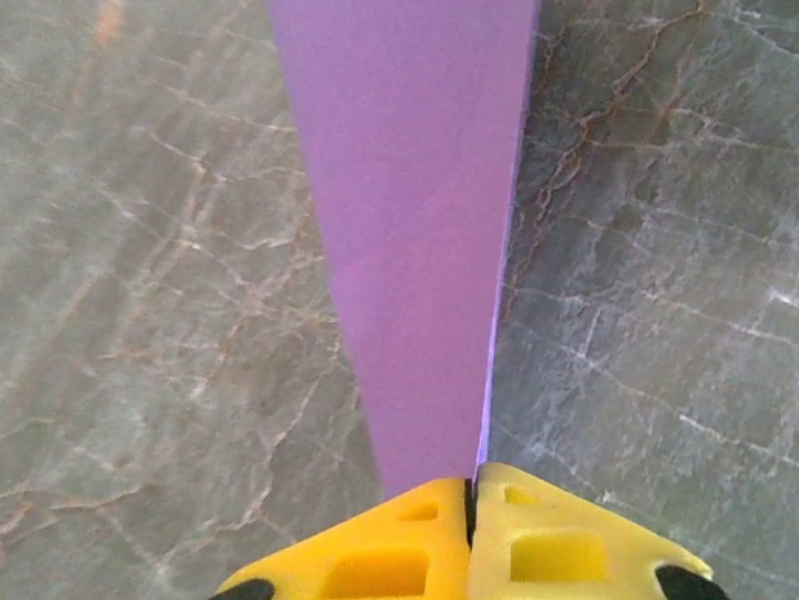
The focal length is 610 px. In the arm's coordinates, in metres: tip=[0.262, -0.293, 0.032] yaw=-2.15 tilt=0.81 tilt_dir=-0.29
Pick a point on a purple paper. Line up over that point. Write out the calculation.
Purple paper: pixel (406, 6)
Spot straight below the gripper: (515, 498)
Error right in the image ≈ -0.023 m
Error up in the image ≈ 0.116 m
Image right, in the arm's axes = (cos(yaw), sin(yaw)) = (cos(-2.15), sin(-2.15)) = (-0.547, -0.837)
Image up, in the arm's axes = (-sin(yaw), cos(yaw)) = (0.837, -0.547)
Move = error right * image right + error up * image up = -0.023 * (-0.547, -0.837) + 0.116 * (0.837, -0.547) = (0.110, -0.044) m
New position = tip + move = (0.262, -0.293) + (0.110, -0.044) = (0.372, -0.337) m
Distance to move = sqrt(0.110^2 + (-0.044)^2) = 0.118 m
Lined up before the move (within 0.02 m)? 0.118 >= 0.02, so no
